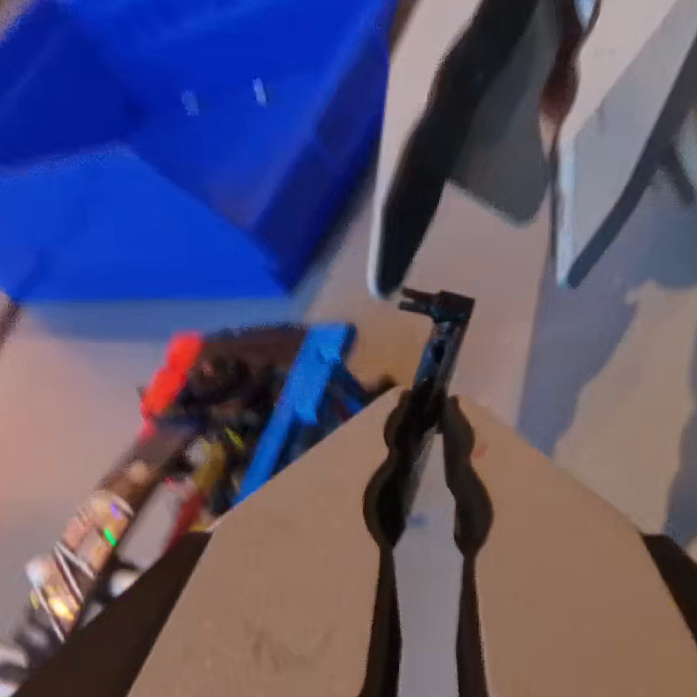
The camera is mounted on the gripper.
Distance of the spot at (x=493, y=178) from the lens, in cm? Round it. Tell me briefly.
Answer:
The camera is separated from the spot at (x=493, y=178) by 20 centimetres.
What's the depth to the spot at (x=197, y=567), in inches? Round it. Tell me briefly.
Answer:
Along the camera's viewing axis, the spot at (x=197, y=567) is 3 inches out.
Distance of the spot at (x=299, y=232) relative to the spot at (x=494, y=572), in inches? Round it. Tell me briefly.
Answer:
distance from the spot at (x=494, y=572) to the spot at (x=299, y=232) is roughly 11 inches
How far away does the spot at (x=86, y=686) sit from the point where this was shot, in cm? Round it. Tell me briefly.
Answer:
Along the camera's viewing axis, the spot at (x=86, y=686) is 7 centimetres out.
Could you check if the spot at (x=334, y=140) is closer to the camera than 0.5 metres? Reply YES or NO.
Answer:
YES.
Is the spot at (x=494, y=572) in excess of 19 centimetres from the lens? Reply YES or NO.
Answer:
NO.
